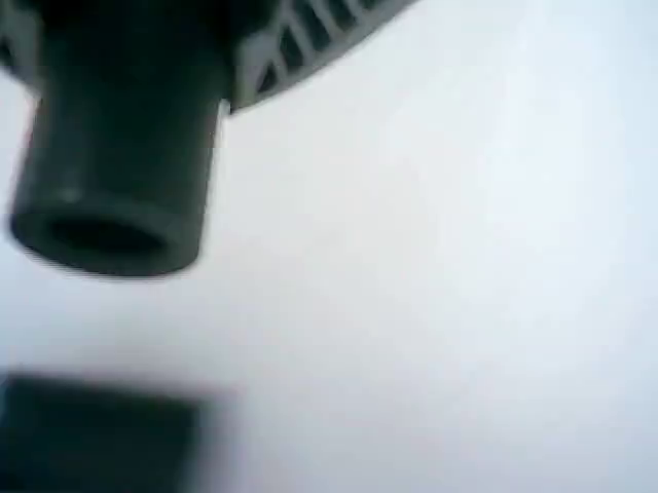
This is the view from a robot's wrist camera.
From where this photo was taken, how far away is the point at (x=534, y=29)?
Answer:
Around 17.0 centimeters.
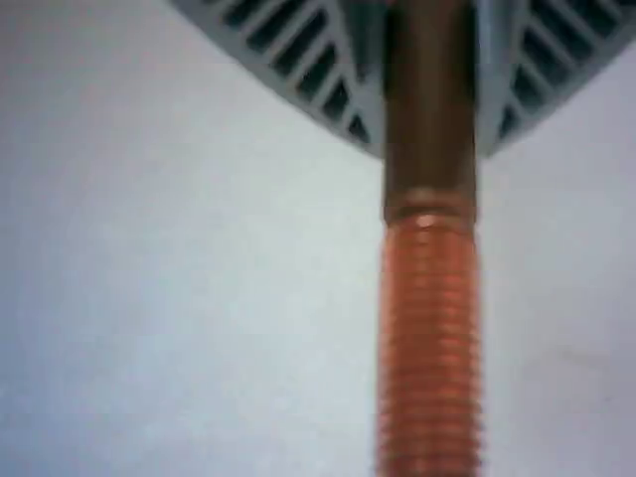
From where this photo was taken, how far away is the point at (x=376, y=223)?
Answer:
Around 18.1 centimeters.
